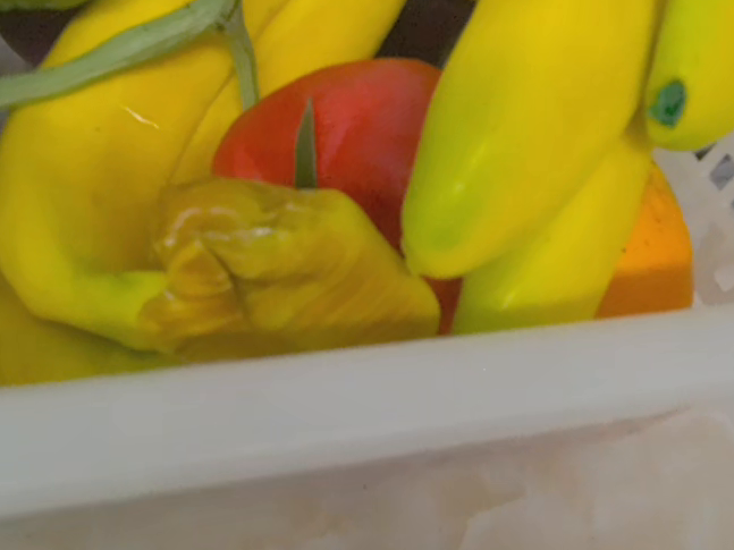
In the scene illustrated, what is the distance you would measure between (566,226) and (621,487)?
3.84 inches

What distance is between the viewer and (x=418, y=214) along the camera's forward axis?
12.2cm

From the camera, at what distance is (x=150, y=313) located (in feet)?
0.405

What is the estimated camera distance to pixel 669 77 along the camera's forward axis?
5.28 inches

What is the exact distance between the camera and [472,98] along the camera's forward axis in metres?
0.122

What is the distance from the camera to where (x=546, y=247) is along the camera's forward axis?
0.137 metres

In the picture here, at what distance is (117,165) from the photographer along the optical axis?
0.165m

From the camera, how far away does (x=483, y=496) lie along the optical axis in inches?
7.86

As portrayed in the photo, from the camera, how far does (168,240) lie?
0.116m

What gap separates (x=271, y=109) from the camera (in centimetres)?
16.1

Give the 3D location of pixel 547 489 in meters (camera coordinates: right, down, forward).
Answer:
(0.046, 0.050, 0.204)

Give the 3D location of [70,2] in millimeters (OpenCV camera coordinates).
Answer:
(-65, -55, 158)

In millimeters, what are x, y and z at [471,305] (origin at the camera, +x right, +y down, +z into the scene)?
(18, 5, 139)
